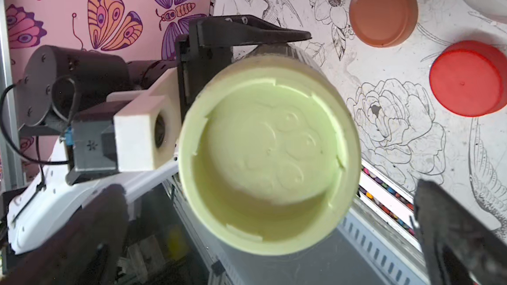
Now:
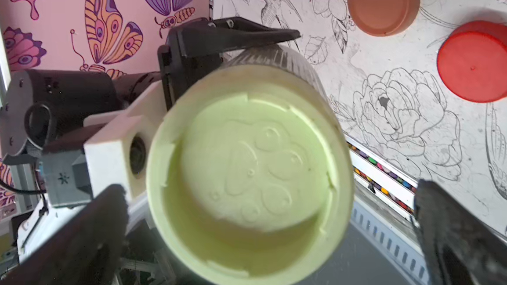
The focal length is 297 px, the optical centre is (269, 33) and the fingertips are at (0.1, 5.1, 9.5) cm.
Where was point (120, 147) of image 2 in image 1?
[147, 121]
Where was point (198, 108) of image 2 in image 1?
[230, 88]
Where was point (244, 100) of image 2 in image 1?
[271, 85]
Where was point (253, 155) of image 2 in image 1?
[272, 135]
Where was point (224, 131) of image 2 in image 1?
[249, 111]
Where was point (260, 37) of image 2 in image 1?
[274, 34]
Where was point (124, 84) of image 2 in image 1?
[136, 69]
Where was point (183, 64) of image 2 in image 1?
[200, 53]
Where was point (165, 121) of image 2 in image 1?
[200, 97]
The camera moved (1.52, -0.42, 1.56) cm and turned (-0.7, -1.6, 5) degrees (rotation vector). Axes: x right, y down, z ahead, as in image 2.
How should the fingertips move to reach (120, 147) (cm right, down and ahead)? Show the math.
Same point in image 1: (147, 121)
Lens distortion: small
With the camera's turn undone = (147, 121) rotated by (0.7, 1.6, -5) degrees = (165, 126)
Disparity in x = 165 - 120 = 45 px
Pixels from centre = 165 - 269 = -104 px
Depth = (focal length * move right - pixels from centre * move ahead) / disparity = (297 * 1.52 - (-104) * 1.56) / 45 = (451.44 - (-162.24)) / 45 = 613.68 / 45 = 13.6 cm
Right of the camera: about -6.8 cm
Down from the camera: about 4.9 cm
Offset = (right, down, depth) - fingertips = (-6.8, 4.9, 13.6) - (0.1, 5.1, 9.5) = (-6.9, -0.2, 4.1) cm
Between the fingers? no
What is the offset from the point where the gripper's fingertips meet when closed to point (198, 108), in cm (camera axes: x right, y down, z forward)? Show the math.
Same point in image 1: (230, 88)
Lens distortion: small
With the camera's turn undone = (230, 88) rotated by (0.7, 1.6, -5) degrees = (243, 87)
Disparity in x = 243 - 198 = 45 px
Pixels from centre = 243 - 269 = -26 px
Depth = (focal length * move right - pixels from centre * move ahead) / disparity = (297 * 1.52 - (-26) * 1.56) / 45 = (451.44 - (-40.56)) / 45 = 492 / 45 = 10.9 cm
Right of the camera: about -2.6 cm
Down from the camera: about 2.6 cm
Offset = (right, down, depth) - fingertips = (-2.6, 2.6, 10.9) - (0.1, 5.1, 9.5) = (-2.7, -2.5, 1.4) cm
Between the fingers? no
